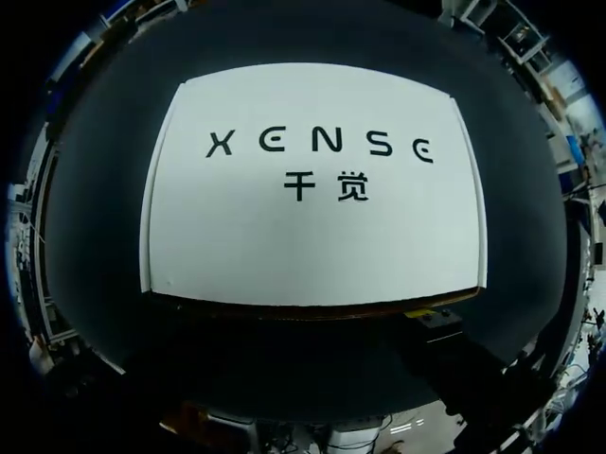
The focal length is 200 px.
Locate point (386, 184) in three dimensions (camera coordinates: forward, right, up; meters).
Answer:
(0.095, 0.038, 0.025)

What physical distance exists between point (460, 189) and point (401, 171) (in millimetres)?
46

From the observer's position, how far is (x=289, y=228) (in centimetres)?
9.1

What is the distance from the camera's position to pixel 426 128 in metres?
0.101

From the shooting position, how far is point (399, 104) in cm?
10.1

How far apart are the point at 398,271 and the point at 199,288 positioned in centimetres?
10.1

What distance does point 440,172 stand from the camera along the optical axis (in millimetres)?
98

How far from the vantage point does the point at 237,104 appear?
0.096m

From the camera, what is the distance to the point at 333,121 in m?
0.097

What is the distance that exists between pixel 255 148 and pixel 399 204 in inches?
3.14

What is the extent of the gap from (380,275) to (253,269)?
0.061 metres

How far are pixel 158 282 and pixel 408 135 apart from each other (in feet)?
0.560

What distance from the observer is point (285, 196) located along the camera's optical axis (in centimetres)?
9.2

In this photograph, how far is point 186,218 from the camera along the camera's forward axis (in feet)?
0.292

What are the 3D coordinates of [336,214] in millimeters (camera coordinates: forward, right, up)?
(93, 12, 9)

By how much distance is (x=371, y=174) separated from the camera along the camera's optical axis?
0.095 meters

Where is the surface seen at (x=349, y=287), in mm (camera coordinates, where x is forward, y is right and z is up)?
(91, 18, -25)
